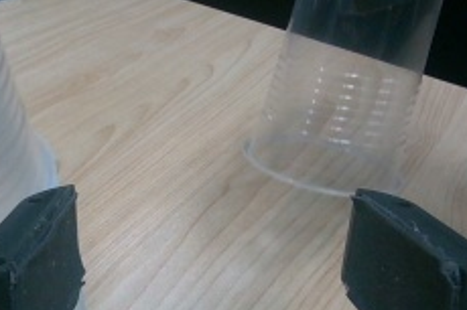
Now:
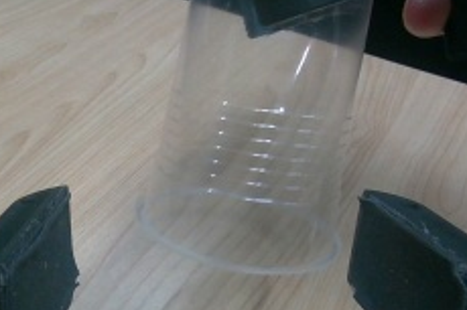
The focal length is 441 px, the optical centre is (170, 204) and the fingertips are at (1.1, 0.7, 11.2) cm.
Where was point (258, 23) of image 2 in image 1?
[355, 10]
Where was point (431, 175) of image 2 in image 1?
out of view
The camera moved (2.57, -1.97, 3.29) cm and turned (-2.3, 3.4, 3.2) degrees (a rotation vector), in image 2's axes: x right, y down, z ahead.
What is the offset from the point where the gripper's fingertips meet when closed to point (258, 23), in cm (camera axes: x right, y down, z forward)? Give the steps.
Match in image 1: (355, 10)
Lens distortion: small
Without the rotation = (355, 10) rotated by (2.3, -3.4, -3.2) degrees = (317, -16)
Disparity in x = 317 - 258 = 59 px
Pixels from centre = 317 - 170 = 147 px
Depth = (focal length · move right - pixels from centre · move ahead) / disparity = (441 · 2.57 - 147 · 3.29) / 59 = (1133.37 - 483.63) / 59 = 649.74 / 59 = 11.0 cm
Right of the camera = (x - centre x) · depth / focal length = (258 - 170) · 11.0 / 441 = 2.2 cm
Down from the camera = (y - centre y) · depth / focal length = (23 - 204) · 11.0 / 441 = -4.5 cm
Offset = (right, down, depth) - fingertips = (2.2, -4.5, 11.0) - (1.1, 0.7, 11.2) = (1.1, -5.2, -0.2) cm
Between the fingers? no
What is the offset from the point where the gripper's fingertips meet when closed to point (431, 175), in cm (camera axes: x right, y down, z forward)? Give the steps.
Match in image 1: out of view, so can't triangulate
Estimated depth ≈ 24.7 cm
Right of the camera = (x - centre x) · depth / focal length = (431 - 170) · 24.7 / 441 = 14.6 cm
Down from the camera = (y - centre y) · depth / focal length = (175 - 204) · 24.7 / 441 = -1.6 cm
Offset = (right, down, depth) - fingertips = (14.6, -1.6, 24.7) - (1.1, 0.7, 11.2) = (13.5, -2.3, 13.5) cm
Between the fingers? no
